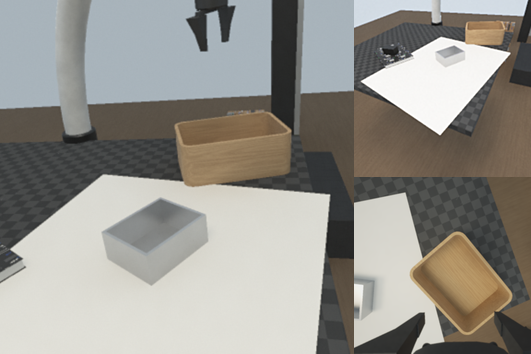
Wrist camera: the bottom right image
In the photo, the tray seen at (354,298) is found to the left of the gripper.
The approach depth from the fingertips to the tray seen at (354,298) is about 20.9 centimeters.
